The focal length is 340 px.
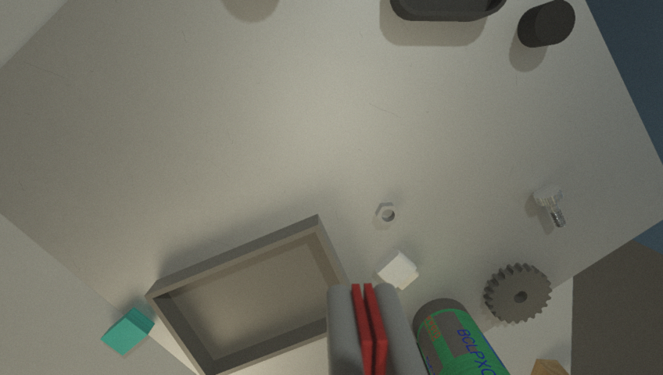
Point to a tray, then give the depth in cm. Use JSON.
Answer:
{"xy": [252, 298], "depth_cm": 28.9}

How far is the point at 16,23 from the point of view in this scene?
0.224 meters

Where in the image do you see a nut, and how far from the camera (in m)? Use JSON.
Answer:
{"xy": [391, 218], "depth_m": 0.272}

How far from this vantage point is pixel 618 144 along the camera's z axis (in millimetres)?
269

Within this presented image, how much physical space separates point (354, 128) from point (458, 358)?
18.3 centimetres

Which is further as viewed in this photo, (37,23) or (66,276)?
(66,276)

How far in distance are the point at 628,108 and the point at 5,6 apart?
0.447 m

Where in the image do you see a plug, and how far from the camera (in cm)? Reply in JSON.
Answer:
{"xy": [397, 269], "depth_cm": 28.0}

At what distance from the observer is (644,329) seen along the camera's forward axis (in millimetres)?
1469

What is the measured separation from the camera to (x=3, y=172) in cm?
25.0

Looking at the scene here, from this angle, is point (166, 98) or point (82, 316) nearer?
point (166, 98)

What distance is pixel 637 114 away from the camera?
0.262 m

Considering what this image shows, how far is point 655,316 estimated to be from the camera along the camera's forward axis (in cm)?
145.1

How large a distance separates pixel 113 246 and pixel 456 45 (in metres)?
0.305

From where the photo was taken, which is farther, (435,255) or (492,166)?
(435,255)

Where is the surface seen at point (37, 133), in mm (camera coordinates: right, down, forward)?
(-211, -39, 243)

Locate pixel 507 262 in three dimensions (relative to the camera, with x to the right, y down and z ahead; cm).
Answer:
(15.4, 6.6, 29.6)

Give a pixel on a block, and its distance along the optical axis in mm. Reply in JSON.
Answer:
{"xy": [127, 331], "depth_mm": 280}

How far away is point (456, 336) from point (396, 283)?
0.059 meters

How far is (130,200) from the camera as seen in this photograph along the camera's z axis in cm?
26.1

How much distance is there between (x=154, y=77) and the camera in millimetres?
236

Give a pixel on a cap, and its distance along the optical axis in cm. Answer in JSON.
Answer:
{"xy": [546, 24], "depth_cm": 22.0}

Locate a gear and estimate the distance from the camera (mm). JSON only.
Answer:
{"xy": [512, 284], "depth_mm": 290}
